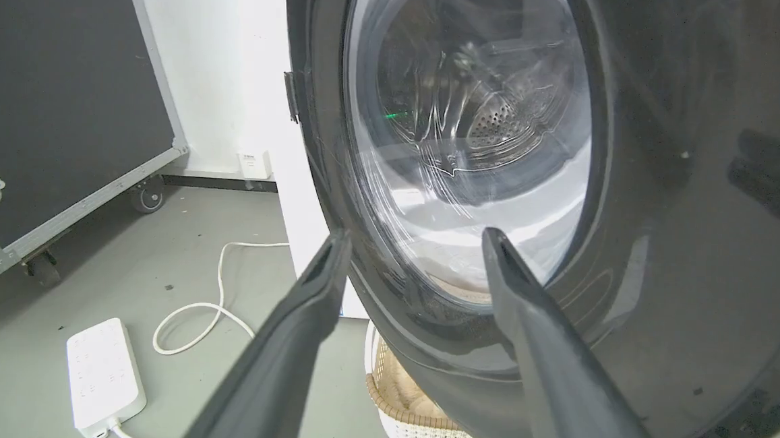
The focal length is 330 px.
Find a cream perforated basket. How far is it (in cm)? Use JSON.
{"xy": [431, 436], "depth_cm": 43.1}
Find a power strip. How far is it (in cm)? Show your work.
Pixel: (107, 394)
Endpoints: (70, 389), (137, 370)
Apparent size = sqrt((137 - 70)^2 + (389 - 370)^2) = 70 px
Physical size ≈ 11.1 cm
Distance from the camera = focal length * physical size / apparent size = 330 * 11.1 / 70 = 52.3 cm
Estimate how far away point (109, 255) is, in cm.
88.7
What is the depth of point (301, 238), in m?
0.579
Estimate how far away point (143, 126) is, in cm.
94.7
